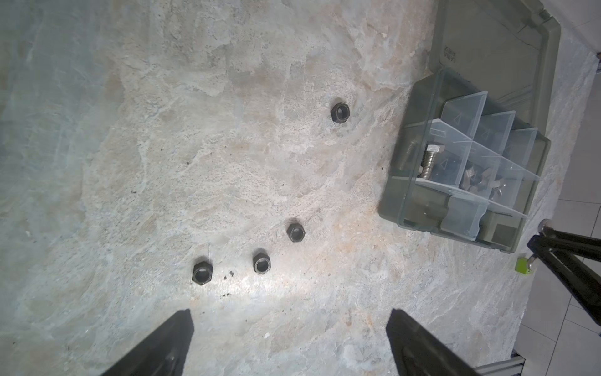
<question>Left of the end effector or right of it, where's the black hex nut at pixel (203,268)?</question>
<answer>Left</answer>
<question>distance left right from fingers to the black six-sided nut at pixel (295,231)? [cm] Spell it out.</question>
<answer>One centimetre right</answer>
<question>Let me know the depth of the black six-sided nut at pixel (295,231). [cm] Spell it out.</question>
<answer>Twenty-eight centimetres</answer>
<question>What forward advance puts the fingertips level with the black hex nut at pixel (203,268)? [cm] Spell it out.</question>
<answer>Twelve centimetres</answer>
